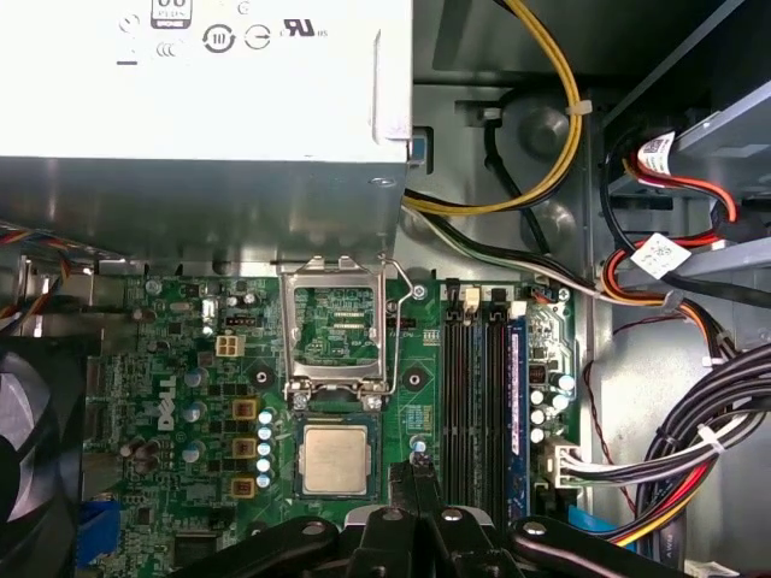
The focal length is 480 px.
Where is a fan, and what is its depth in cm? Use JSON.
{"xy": [36, 446], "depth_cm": 17.4}
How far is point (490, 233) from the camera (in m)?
0.253
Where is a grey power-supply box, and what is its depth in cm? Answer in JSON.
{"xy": [205, 107], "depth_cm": 10.0}
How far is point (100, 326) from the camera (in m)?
0.207
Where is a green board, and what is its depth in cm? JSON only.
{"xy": [181, 360], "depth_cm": 23.6}
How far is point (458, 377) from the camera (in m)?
0.233
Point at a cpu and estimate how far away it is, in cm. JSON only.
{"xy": [336, 459], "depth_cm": 22.7}
